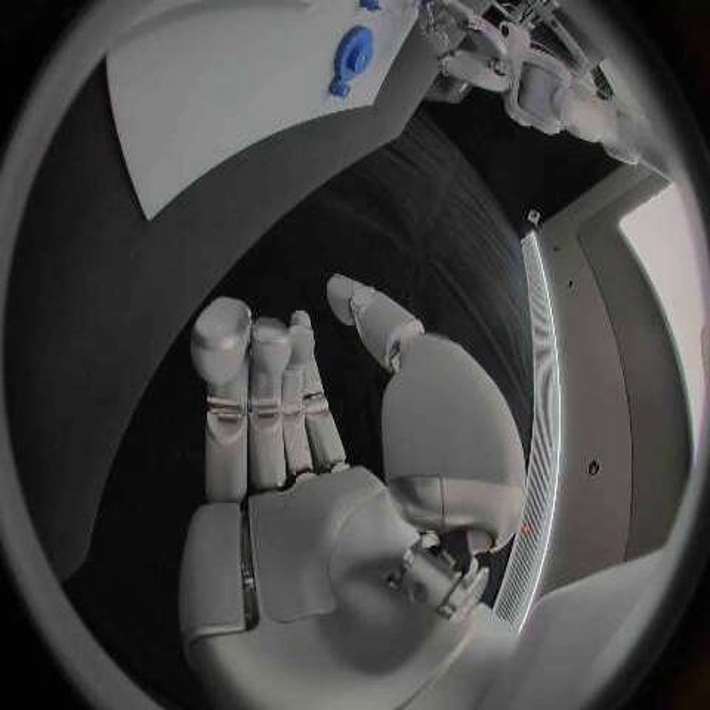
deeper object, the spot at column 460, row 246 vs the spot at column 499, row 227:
spot at column 499, row 227
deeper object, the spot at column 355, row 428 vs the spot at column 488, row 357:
spot at column 488, row 357
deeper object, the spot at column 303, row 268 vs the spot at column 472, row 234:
spot at column 472, row 234
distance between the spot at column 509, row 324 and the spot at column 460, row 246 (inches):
24
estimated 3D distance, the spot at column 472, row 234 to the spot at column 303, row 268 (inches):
52
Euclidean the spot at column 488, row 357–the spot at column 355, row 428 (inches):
34
